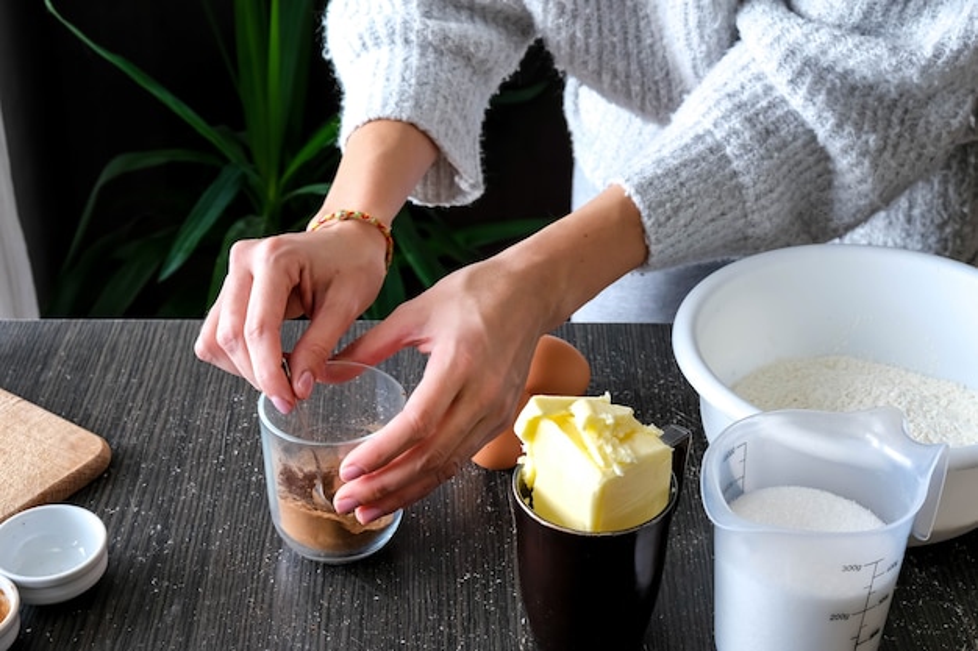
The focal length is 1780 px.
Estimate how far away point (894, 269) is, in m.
1.065
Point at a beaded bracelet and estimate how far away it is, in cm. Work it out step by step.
Position in the image: (361, 219)
Opposite edges: (313, 217), (392, 239)
Apparent size = sqrt((392 - 313)^2 + (239 - 217)^2) = 82 px
True size ≈ 4.7 cm
Distance from the camera = focal length * true size / apparent size = 1780 * 4.7 / 82 = 102.0 cm
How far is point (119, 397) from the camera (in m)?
1.079
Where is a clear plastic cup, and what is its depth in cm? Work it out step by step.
Position in the image: (321, 458)
Opposite edges: (311, 559), (342, 362)
Apparent size = sqrt((342 - 311)^2 + (559 - 362)^2) = 199 px
True size ≈ 10.6 cm
Distance from the camera = focal length * true size / apparent size = 1780 * 10.6 / 199 = 94.8 cm
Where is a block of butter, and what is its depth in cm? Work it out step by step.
Position in the image: (592, 462)
Opposite edges: (516, 419), (664, 505)
Apparent size = sqrt((664 - 516)^2 + (505 - 419)^2) = 171 px
True size ≈ 8.1 cm
Distance from the camera = focal length * true size / apparent size = 1780 * 8.1 / 171 = 84.3 cm
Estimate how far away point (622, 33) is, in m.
1.155
